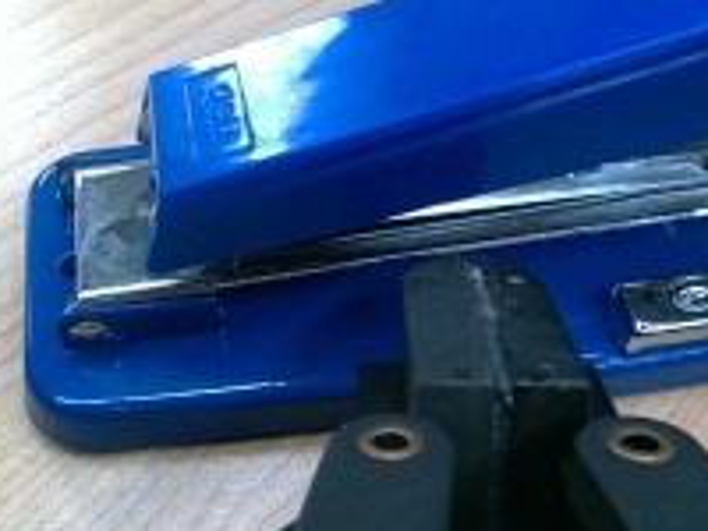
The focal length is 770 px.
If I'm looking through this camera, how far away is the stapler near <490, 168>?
0.094 metres
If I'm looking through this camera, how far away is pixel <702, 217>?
0.128 metres
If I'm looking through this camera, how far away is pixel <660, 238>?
0.125 metres
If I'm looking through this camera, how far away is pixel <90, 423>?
0.104 metres
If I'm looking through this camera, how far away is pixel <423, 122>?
0.089 metres
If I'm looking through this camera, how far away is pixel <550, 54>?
0.090 metres
